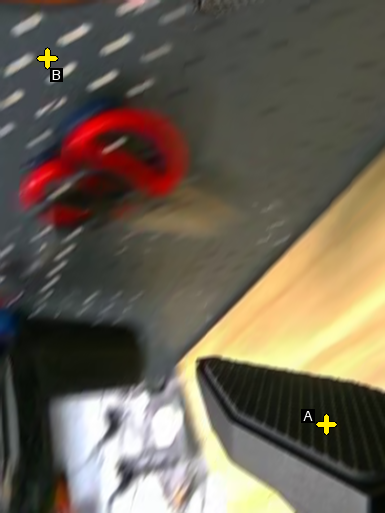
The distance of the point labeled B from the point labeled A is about 20 centimetres.
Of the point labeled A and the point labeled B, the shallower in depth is the point labeled A.
